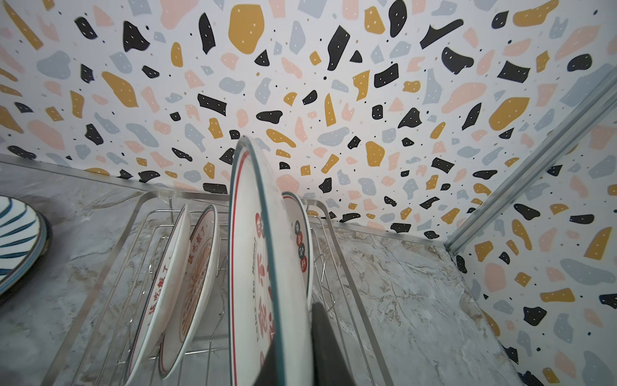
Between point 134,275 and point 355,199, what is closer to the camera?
point 134,275

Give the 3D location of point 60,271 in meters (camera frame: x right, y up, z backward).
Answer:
(-0.368, -0.113, -0.326)

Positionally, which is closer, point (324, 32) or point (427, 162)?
point (324, 32)

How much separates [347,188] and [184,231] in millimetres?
384

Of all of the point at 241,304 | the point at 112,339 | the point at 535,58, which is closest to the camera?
the point at 241,304

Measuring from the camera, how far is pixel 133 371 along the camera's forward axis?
0.18 metres

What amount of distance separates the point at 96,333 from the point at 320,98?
0.47 metres

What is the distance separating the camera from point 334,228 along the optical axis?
1.775ft

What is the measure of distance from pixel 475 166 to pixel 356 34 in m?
0.39

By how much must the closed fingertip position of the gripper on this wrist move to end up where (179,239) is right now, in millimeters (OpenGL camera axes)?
(-122, 6, -120)

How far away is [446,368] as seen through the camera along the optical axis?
368 mm

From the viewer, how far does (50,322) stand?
0.926 feet

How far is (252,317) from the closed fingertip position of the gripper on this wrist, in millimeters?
102

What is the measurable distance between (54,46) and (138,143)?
0.17 m

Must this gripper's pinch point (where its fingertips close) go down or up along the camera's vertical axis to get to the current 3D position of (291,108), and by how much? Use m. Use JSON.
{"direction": "up", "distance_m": 0.201}

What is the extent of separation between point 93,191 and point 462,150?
778 millimetres

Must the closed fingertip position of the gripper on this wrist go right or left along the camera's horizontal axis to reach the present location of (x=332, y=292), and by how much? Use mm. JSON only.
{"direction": "right", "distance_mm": 57}

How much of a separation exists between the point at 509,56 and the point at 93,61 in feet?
2.32

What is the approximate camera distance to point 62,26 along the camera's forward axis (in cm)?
33.7

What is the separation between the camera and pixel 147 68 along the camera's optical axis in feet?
1.23

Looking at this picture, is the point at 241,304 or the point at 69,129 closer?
the point at 241,304

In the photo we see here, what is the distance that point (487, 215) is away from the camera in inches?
21.39

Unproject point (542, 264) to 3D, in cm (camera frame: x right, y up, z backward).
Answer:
(49.1, -14.1, -44.3)

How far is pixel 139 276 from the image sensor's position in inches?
13.74

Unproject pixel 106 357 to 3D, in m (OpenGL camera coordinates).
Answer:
(-0.247, -0.194, -0.269)

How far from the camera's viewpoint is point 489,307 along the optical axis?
20.37 inches

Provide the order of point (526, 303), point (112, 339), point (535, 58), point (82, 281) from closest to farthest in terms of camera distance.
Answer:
point (112, 339)
point (82, 281)
point (535, 58)
point (526, 303)
